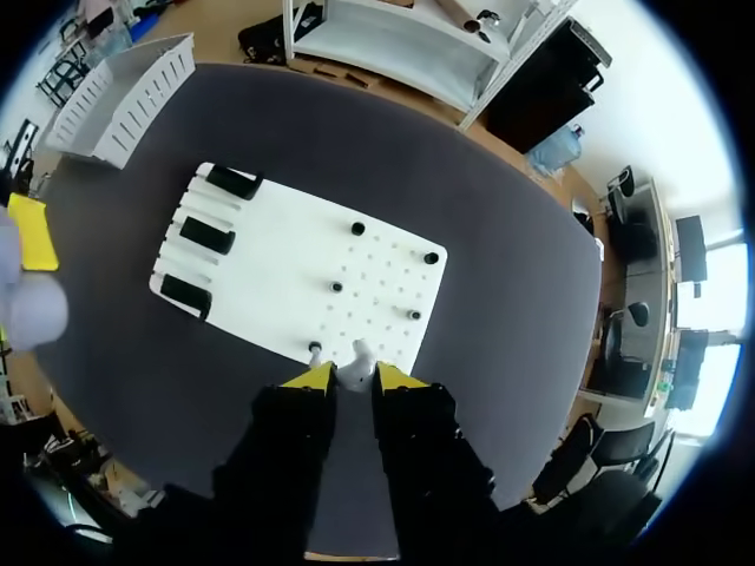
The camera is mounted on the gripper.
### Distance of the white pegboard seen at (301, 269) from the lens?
about 23.0 centimetres

